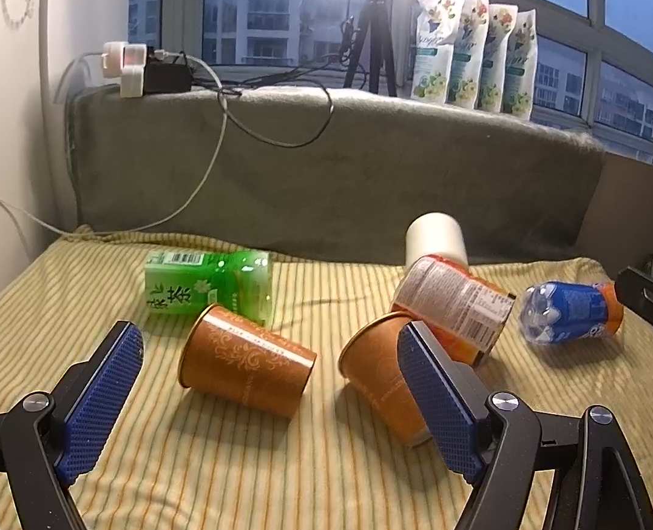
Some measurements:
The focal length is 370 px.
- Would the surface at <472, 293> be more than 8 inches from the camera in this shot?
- yes
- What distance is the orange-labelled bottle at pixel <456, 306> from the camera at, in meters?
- 0.291 meters
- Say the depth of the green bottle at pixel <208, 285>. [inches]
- 12.5 inches
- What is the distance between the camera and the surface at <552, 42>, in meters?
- 1.095 meters
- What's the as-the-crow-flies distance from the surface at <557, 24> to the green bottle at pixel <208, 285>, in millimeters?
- 1570 millimeters
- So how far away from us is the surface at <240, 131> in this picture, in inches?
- 16.9 inches
